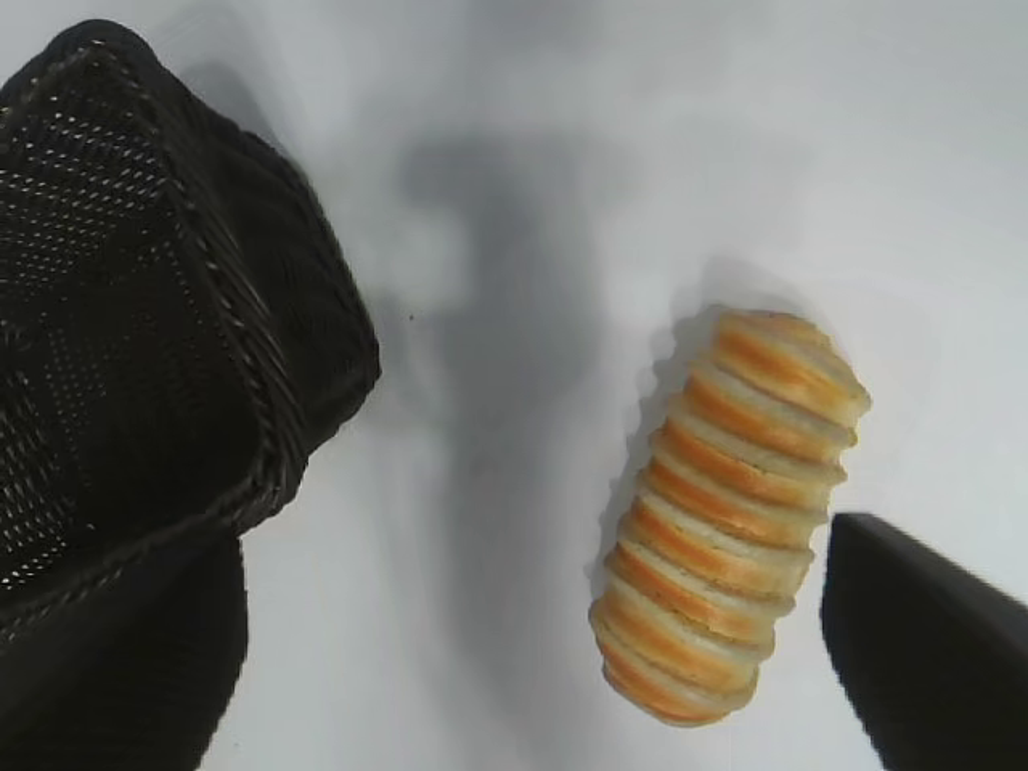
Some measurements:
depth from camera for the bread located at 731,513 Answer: The range from the camera to the bread located at 731,513 is 25.6 cm.
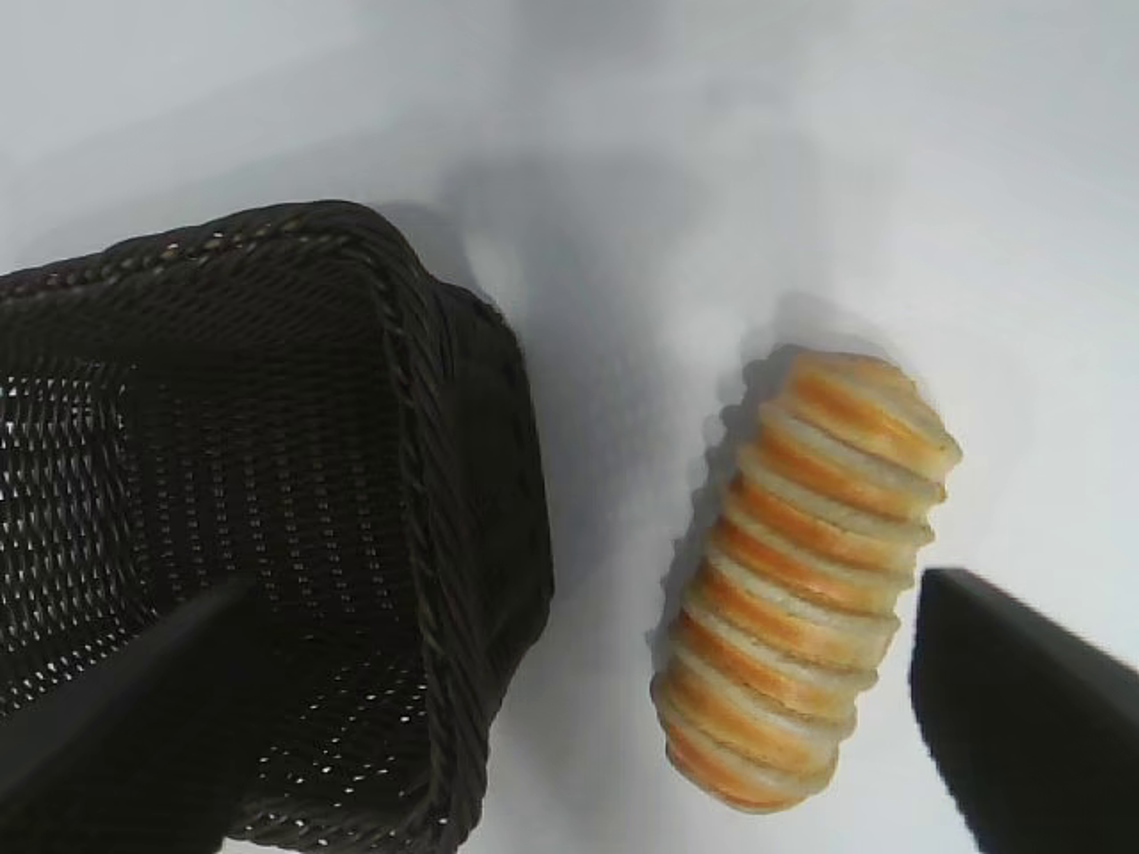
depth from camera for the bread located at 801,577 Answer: The range from the camera to the bread located at 801,577 is 25.7 cm.
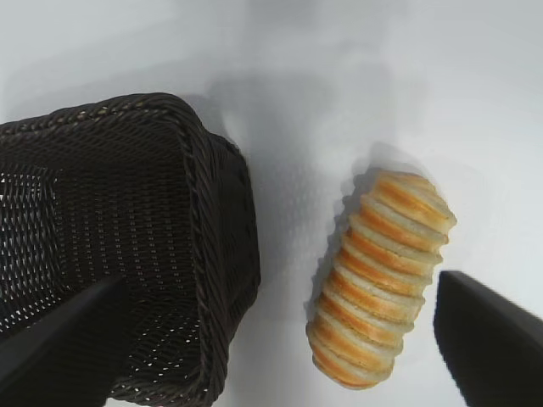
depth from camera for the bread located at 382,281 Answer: The range from the camera to the bread located at 382,281 is 25.8 cm.
